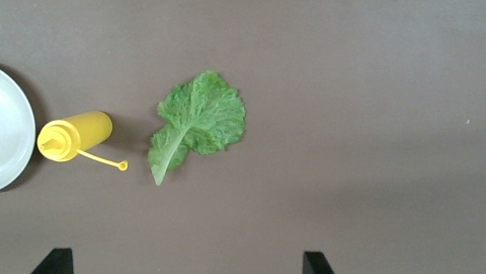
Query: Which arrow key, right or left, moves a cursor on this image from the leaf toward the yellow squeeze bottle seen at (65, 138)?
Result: Left
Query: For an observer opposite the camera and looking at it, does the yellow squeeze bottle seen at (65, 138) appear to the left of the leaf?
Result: No
